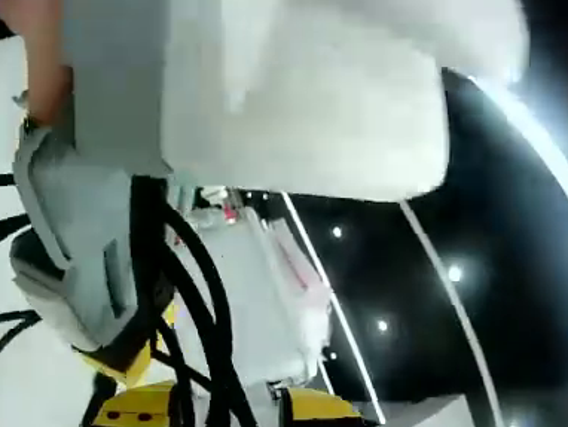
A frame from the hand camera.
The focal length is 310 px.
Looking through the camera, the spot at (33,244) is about 6 centimetres away.
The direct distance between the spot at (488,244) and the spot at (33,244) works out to 274 centimetres.
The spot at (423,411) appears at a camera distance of 238 centimetres.
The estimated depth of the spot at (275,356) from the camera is 59 centimetres.
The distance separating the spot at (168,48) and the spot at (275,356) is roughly 63 centimetres.
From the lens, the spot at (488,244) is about 216 centimetres away.
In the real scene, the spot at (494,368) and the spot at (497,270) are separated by 92 centimetres, point to point.
